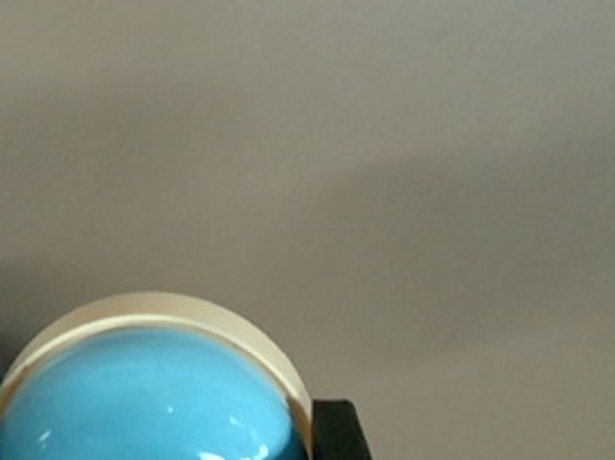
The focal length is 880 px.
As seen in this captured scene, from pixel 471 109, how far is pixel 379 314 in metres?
0.070

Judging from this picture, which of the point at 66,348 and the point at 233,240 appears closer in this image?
the point at 66,348

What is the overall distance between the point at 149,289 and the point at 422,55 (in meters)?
0.112

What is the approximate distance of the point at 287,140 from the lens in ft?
0.886

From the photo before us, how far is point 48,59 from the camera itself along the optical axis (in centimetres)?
25.6

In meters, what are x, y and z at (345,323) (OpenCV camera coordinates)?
(0.011, 0.029, 0.284)

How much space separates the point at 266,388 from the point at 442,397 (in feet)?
0.515

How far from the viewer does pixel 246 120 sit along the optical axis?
10.52 inches

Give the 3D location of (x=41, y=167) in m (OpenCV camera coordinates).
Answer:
(-0.082, -0.019, 0.262)

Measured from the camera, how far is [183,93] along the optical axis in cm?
26.3

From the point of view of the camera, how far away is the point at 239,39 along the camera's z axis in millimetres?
262

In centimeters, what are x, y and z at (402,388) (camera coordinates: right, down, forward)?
(2.9, 4.9, 29.1)

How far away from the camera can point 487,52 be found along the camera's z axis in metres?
0.272

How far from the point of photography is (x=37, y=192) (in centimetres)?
26.3

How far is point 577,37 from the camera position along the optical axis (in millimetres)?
275

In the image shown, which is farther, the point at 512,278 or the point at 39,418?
the point at 512,278

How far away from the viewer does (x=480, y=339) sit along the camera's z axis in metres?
0.291

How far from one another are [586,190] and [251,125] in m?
0.107

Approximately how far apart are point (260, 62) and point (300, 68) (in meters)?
0.013

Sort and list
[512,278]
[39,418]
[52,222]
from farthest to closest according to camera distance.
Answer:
[512,278]
[52,222]
[39,418]

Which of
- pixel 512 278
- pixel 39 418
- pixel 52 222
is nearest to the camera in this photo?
pixel 39 418

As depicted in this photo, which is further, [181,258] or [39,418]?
[181,258]
